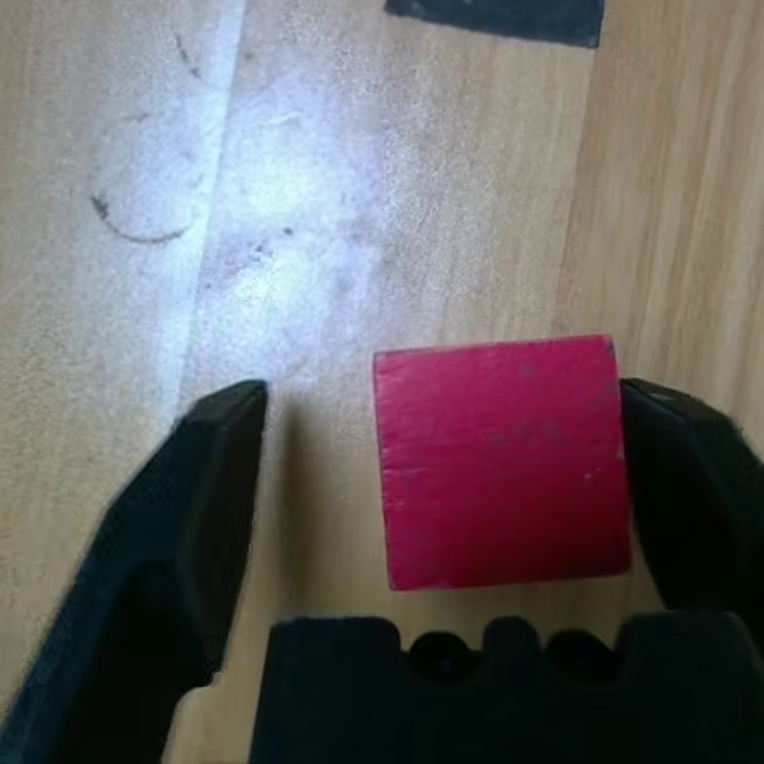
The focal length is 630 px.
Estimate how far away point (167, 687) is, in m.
0.085
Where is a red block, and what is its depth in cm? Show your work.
Pixel: (498, 461)
Edges: (380, 473), (623, 454)
Apparent size = sqrt((623 - 380)**2 + (473 - 454)**2) = 244 px
True size ~ 3.9 cm
Distance from the camera = focal length * true size / apparent size = 630 * 3.9 / 244 = 10.1 cm
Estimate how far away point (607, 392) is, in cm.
10.0
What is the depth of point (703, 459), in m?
0.089
